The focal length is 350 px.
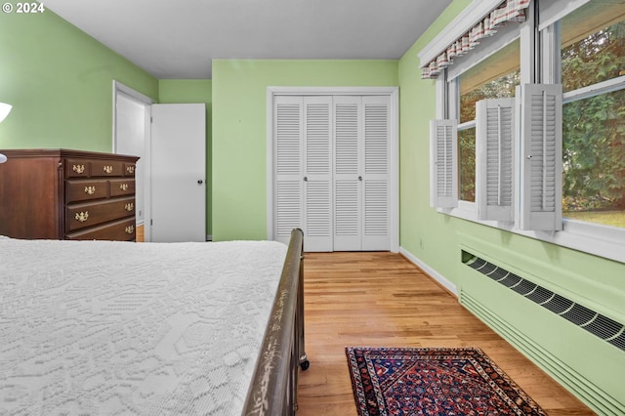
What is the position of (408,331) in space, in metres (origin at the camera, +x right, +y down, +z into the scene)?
(0.62, 0.80, 2.24)

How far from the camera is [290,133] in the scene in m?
4.63

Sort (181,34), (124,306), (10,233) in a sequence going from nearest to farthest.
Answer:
(124,306) < (10,233) < (181,34)

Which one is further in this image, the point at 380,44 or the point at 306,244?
the point at 306,244

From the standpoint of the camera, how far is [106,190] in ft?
9.30

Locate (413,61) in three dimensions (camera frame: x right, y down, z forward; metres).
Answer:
(1.16, -1.69, 3.97)

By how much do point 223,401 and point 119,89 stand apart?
4.79 meters

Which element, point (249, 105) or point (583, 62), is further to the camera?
point (249, 105)

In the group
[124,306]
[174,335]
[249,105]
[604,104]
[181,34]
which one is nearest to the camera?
[174,335]

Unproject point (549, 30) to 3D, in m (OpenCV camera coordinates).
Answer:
(1.28, -0.96, 1.86)

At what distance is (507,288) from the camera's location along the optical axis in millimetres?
1995

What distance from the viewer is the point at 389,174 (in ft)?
15.2

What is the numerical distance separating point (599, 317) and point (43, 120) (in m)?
4.12

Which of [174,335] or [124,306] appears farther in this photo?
[124,306]

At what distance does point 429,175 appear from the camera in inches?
139

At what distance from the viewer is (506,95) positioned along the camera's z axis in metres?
2.34

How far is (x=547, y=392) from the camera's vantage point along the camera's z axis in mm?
1625

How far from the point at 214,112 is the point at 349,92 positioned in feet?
5.88

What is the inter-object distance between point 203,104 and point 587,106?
4.74 meters

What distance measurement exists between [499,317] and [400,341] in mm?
608

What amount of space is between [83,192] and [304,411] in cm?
218

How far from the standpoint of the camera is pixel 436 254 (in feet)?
11.1

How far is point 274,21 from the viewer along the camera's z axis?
337 centimetres
